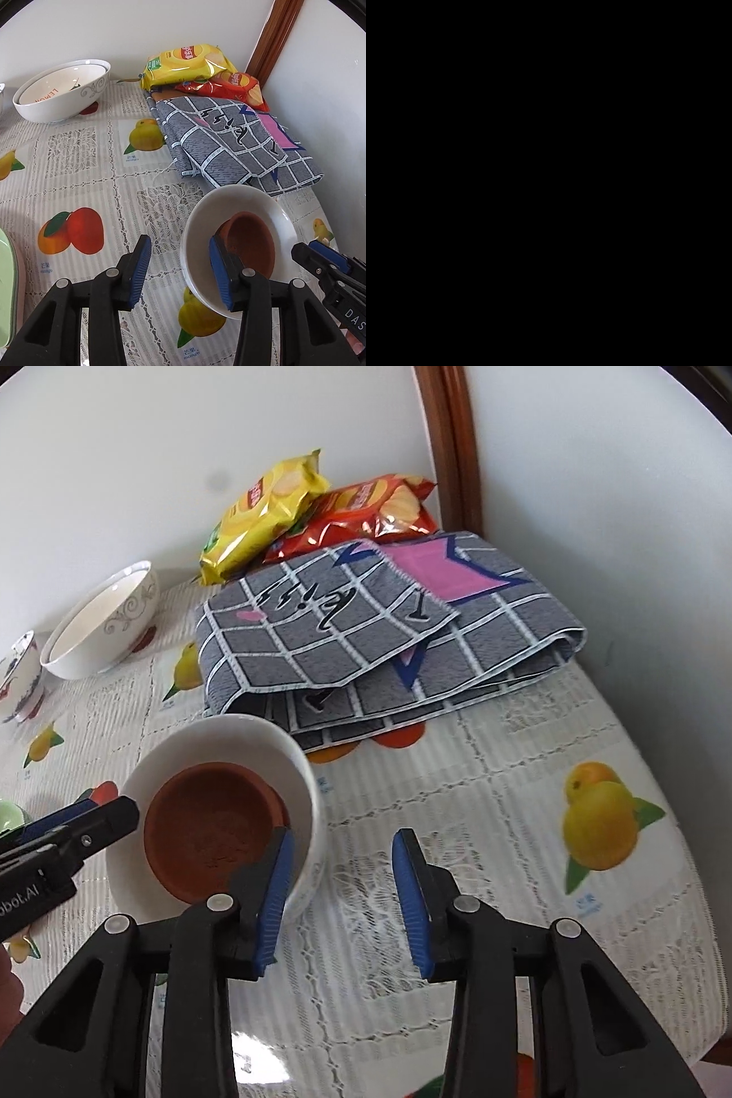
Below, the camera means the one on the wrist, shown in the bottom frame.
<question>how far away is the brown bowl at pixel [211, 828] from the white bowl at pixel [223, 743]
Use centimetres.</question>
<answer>4.6 cm</answer>
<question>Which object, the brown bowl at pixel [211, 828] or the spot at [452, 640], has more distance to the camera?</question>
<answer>The spot at [452, 640]</answer>
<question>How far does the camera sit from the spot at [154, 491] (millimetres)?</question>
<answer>328 mm</answer>
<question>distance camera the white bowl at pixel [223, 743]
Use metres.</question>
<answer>0.174 m</answer>
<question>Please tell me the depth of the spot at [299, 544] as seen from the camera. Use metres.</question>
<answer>0.335 m</answer>
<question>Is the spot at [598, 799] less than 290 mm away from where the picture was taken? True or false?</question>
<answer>True</answer>
